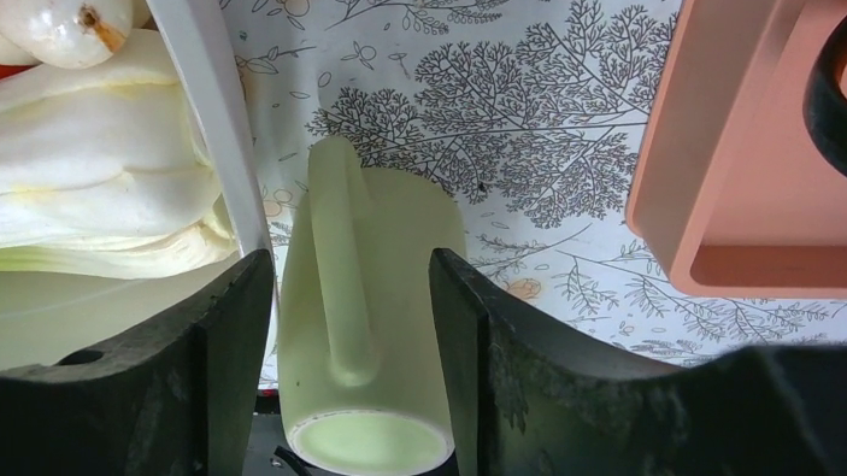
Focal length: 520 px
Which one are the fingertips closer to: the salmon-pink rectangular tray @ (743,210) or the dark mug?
The dark mug.
